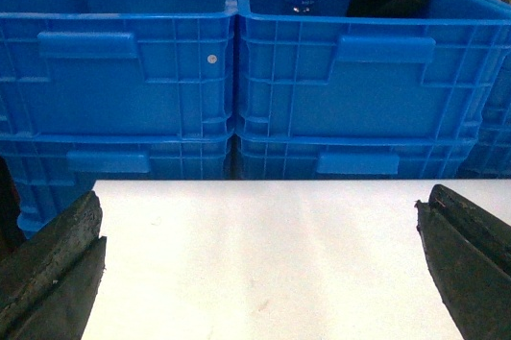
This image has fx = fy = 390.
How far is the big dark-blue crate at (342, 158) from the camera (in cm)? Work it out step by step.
Actual span ≈ 29.5 cm
Edge pixels: (238, 155), (461, 162)
Span in pixels = √((461 − 238)² + (162 − 155)²) = 223 px
Distance from the camera = focal length × actual span / span in pixels = 390 × 29.5 / 223 = 51.6 cm
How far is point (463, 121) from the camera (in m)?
0.478
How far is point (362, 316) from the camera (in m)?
0.339
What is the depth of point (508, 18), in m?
0.436
